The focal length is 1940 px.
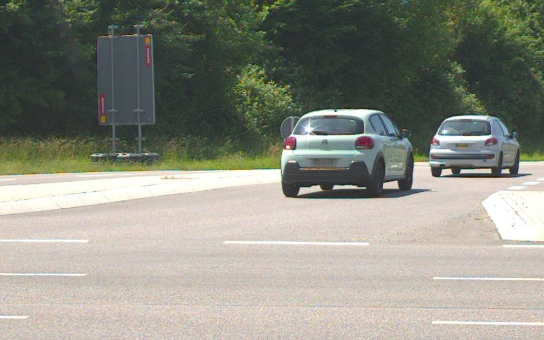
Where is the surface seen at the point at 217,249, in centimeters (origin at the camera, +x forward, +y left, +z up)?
(2074, 58, -84)

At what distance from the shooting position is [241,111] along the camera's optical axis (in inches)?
2987

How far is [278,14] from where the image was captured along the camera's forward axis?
74.7m

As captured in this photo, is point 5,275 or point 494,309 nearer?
point 494,309

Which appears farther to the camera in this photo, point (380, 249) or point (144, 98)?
point (144, 98)

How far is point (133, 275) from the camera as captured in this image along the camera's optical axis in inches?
712

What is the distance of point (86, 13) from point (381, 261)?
4571 centimetres

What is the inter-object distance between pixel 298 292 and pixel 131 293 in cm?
142

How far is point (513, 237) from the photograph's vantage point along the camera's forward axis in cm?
2303

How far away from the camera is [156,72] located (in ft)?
197

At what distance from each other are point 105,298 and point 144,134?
175 ft

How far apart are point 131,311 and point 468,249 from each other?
260 inches

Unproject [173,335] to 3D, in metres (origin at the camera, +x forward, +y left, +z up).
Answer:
(13.69, 0.69, -1.15)

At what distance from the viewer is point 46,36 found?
6331cm

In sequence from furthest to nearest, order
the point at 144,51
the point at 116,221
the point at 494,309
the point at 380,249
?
1. the point at 144,51
2. the point at 116,221
3. the point at 380,249
4. the point at 494,309

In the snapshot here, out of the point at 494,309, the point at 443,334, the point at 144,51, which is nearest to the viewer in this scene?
the point at 443,334

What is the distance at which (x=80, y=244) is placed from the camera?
2122 cm

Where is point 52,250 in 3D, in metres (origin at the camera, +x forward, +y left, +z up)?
(20.49, 2.31, -0.84)

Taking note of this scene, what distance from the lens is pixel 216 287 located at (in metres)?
17.1

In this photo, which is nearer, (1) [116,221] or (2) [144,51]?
(1) [116,221]

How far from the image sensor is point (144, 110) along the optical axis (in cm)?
6037

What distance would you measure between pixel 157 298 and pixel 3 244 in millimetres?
5555

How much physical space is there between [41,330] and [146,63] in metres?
46.5
